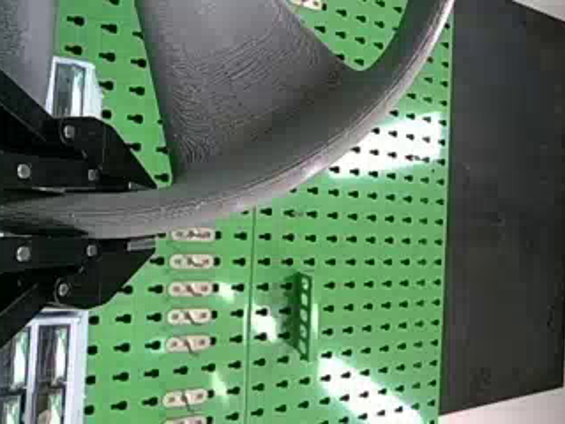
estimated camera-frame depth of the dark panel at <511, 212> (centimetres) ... 108.0
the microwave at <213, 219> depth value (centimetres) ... not in this picture
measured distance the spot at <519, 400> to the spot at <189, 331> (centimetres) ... 101.3
